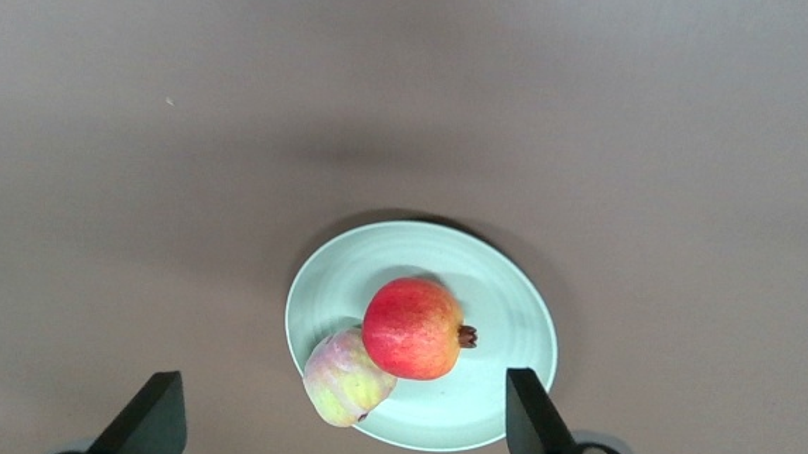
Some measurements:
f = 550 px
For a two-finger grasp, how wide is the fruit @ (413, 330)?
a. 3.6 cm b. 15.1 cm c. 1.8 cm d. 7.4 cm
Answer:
d
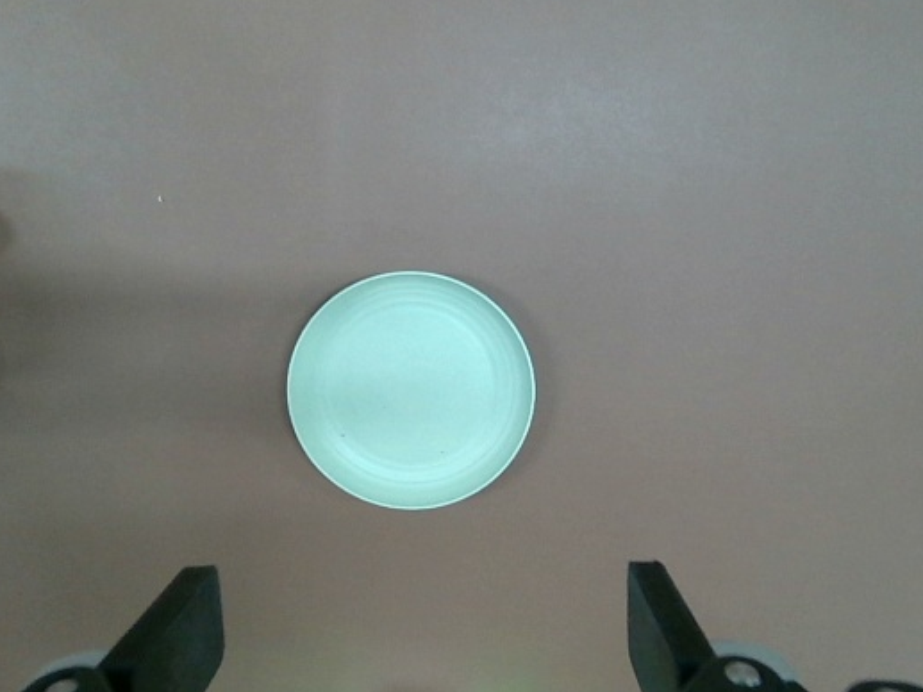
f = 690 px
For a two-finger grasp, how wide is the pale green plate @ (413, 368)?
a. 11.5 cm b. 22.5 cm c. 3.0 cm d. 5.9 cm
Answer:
b
